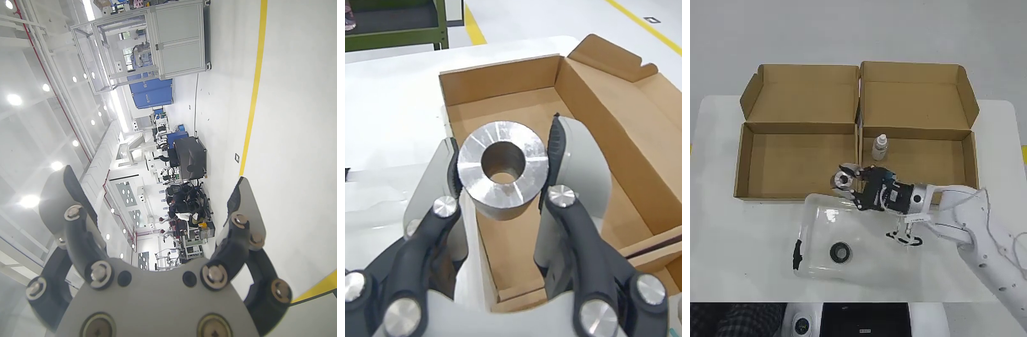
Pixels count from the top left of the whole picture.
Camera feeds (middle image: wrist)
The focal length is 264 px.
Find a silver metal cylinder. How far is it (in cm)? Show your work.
Position in the image: (469, 162)
Opposite edges: (466, 192), (542, 143)
Size in the image = √((542 - 466)² + (192 - 143)²) = 90 px
Physical size ≈ 3.7 cm
Distance = focal length × physical size / size in the image = 264 × 3.7 / 90 = 10.9 cm
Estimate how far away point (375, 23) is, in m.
1.027
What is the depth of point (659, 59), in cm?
178.2
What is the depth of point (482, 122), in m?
0.429
